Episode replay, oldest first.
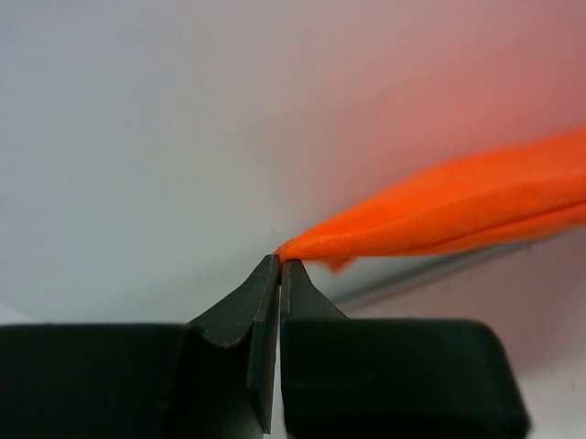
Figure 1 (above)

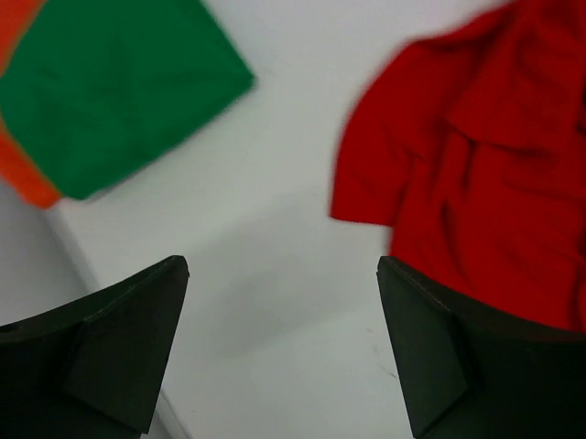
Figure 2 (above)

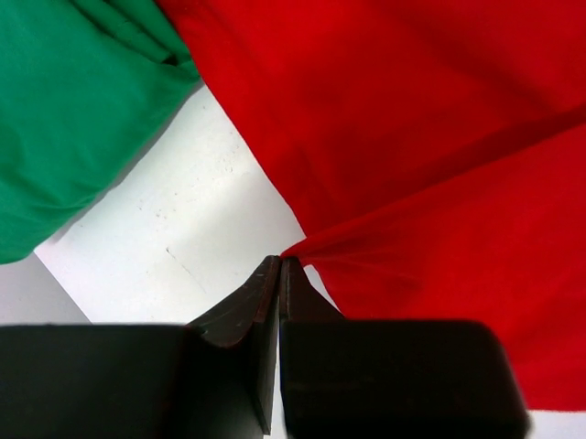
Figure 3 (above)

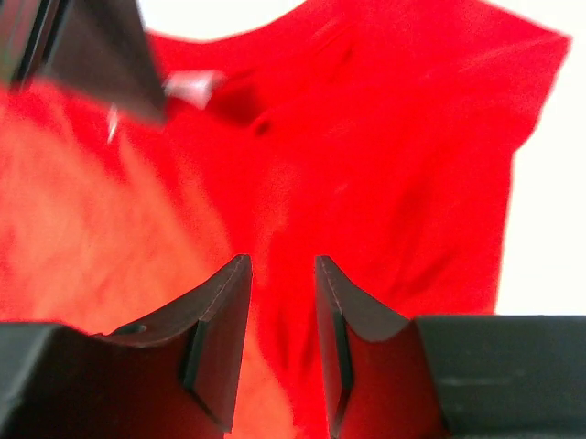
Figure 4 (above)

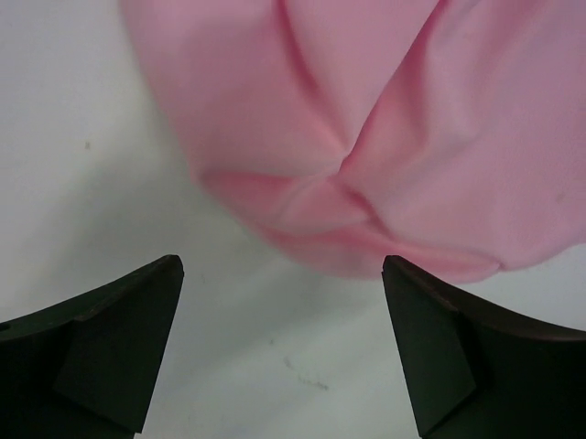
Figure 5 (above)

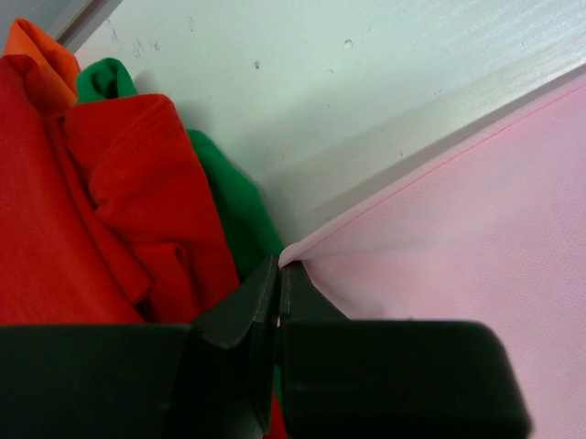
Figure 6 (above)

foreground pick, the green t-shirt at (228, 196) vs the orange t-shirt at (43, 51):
The green t-shirt.
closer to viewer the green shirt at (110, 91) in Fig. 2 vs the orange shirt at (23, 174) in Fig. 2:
The green shirt.
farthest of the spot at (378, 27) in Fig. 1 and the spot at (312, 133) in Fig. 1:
The spot at (312, 133) in Fig. 1.
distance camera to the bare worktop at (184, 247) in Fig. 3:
23 cm.
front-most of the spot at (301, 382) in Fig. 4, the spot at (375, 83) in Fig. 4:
The spot at (375, 83) in Fig. 4.
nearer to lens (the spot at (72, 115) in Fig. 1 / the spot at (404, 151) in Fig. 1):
The spot at (72, 115) in Fig. 1.
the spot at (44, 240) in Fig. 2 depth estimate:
52 cm.
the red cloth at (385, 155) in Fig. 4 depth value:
17 cm.
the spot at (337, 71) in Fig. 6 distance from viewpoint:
15 cm.
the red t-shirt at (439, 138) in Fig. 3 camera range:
13 cm.
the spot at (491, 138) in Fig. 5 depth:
17 cm.
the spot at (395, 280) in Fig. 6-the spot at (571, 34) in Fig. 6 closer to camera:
The spot at (571, 34) in Fig. 6.
